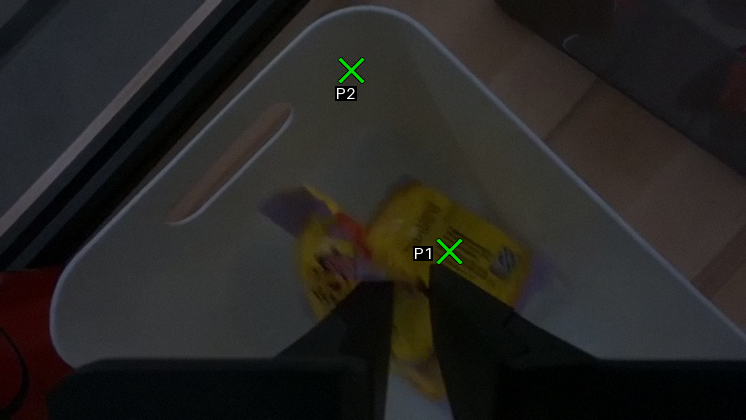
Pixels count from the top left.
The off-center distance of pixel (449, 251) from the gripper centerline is 2 centimetres right.
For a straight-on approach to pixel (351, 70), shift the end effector 2 centimetres left and 6 centimetres up.
